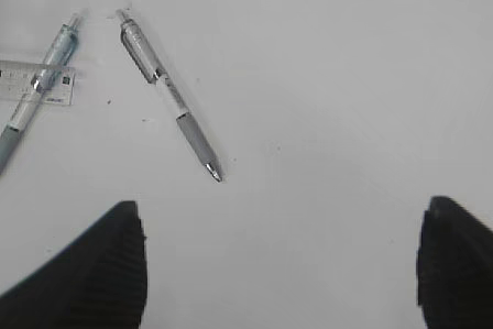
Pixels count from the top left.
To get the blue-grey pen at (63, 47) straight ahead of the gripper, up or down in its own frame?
Go down.

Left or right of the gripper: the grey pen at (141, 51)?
Left.

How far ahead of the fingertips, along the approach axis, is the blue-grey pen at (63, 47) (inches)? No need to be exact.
Roughly 11 in ahead of the tips.

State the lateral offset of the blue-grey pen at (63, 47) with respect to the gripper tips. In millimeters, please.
155 mm to the left, more or less.

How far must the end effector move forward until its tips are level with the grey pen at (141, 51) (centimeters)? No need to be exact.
It's 28 cm.

